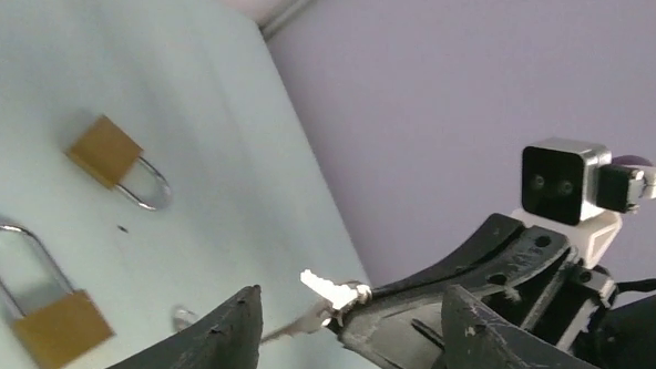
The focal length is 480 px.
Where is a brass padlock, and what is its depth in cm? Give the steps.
Location: (60, 330)
Edges: (7, 308), (61, 272)
Size in the image = sqrt((61 - 7)^2 + (308 - 272)^2) = 65 px
Physical size: about 4.6 cm
Distance from the camera = focal length * physical size / size in the image = 480 * 4.6 / 65 = 34.0 cm
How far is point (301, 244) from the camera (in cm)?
67.9
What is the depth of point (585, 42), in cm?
68.2
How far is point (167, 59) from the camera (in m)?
0.604
